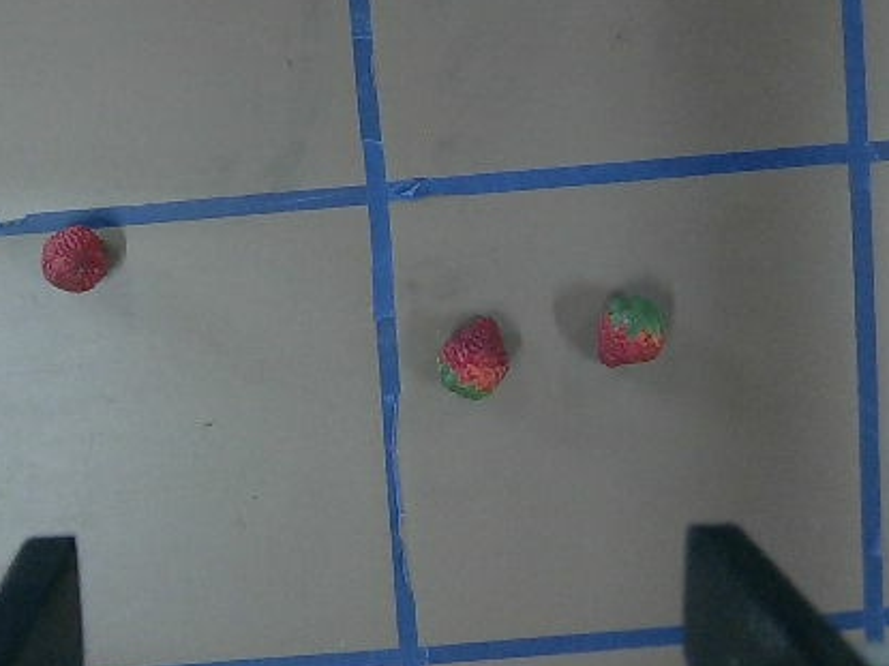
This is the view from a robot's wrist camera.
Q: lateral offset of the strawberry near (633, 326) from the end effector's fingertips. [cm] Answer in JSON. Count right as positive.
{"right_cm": 14.1}

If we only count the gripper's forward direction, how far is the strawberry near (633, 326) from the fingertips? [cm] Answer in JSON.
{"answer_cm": 30.7}

